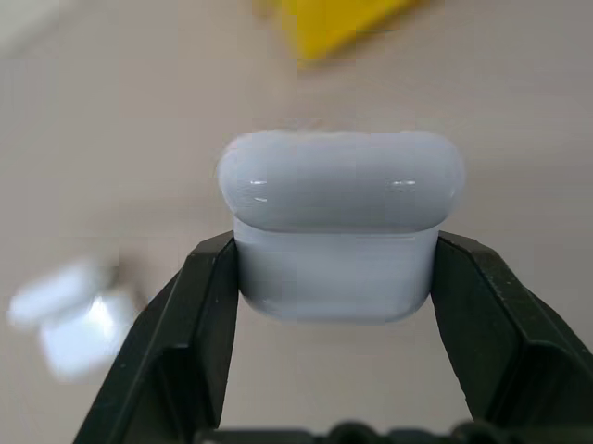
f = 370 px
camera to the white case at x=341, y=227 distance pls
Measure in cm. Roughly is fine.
I'd say 8 centimetres.
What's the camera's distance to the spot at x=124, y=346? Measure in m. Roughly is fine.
Roughly 0.06 metres.
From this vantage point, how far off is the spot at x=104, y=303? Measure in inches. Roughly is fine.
7 inches, roughly.
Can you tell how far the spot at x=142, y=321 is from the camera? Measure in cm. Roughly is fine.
It's about 7 centimetres away.
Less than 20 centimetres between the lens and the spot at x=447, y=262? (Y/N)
Y.
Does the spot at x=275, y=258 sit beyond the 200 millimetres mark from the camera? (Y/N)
N.
